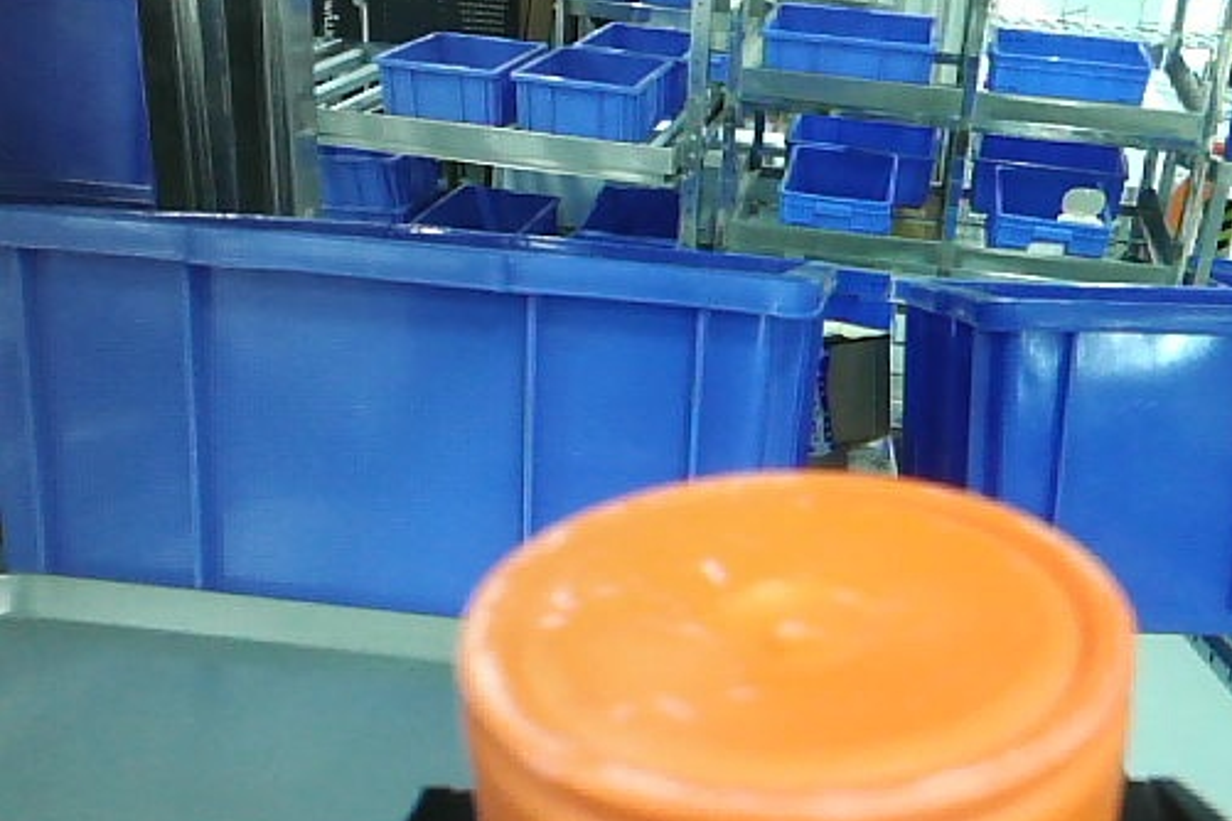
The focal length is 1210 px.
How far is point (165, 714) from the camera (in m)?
0.44
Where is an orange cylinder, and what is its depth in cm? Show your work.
Position in the image: (797, 721)
Edge pixels: (480, 817), (1115, 817)
Apparent size = 1115 - 480 = 635 px
Actual size: about 4.0 cm
Distance = focal length * actual size / apparent size = 1210 * 4.0 / 635 = 7.6 cm
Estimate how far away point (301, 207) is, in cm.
92.4
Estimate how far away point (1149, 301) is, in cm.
61.8
